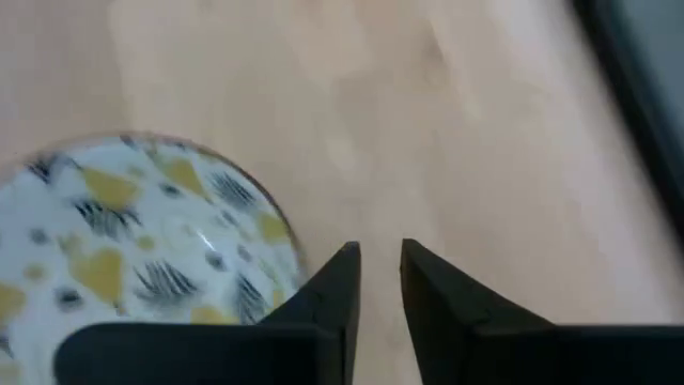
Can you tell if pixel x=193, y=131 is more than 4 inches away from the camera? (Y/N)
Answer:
Y
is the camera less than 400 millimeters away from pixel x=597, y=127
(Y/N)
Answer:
Y
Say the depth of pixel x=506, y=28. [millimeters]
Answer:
241 millimeters
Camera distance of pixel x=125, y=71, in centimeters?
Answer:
19.1 centimeters
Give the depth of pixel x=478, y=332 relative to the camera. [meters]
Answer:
0.056 meters
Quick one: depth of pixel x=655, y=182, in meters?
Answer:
0.230 meters
